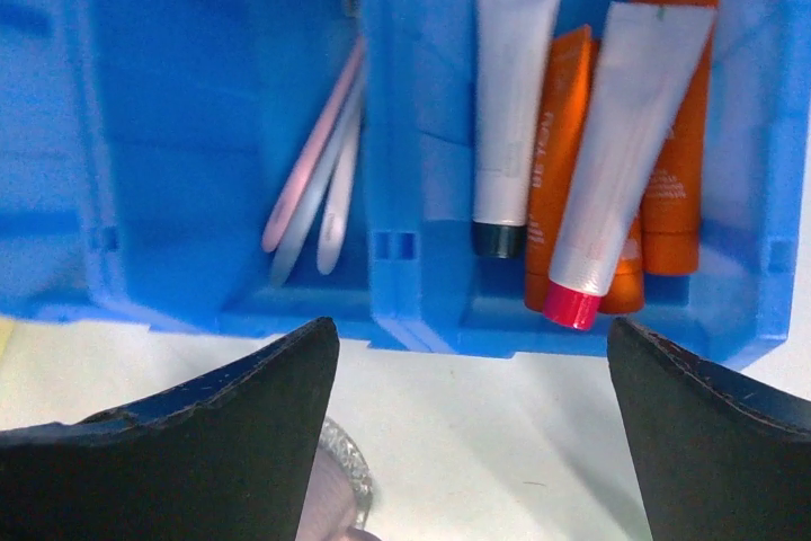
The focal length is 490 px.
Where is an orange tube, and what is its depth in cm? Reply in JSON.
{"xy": [566, 92], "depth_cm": 25.0}
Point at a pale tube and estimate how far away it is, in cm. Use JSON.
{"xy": [656, 34], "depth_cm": 23.0}
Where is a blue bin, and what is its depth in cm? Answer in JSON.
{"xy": [158, 96], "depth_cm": 24.8}
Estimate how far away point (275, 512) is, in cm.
10.3
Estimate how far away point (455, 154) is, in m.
0.244
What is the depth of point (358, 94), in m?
0.292
